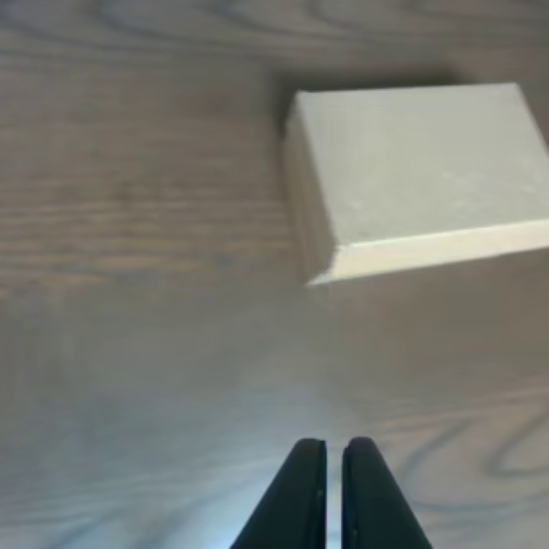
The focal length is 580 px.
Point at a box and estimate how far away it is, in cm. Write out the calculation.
Position in the image: (421, 175)
Opposite edges: (415, 89), (442, 263)
Size in pixels = sqrt((442 - 415)^2 + (263 - 89)^2) = 176 px
True size ≈ 14.3 cm
Distance = focal length * true size / size in pixels = 580 * 14.3 / 176 = 47.1 cm
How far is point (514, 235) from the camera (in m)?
0.447
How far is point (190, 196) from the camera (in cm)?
51.3
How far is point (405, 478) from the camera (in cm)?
50.9
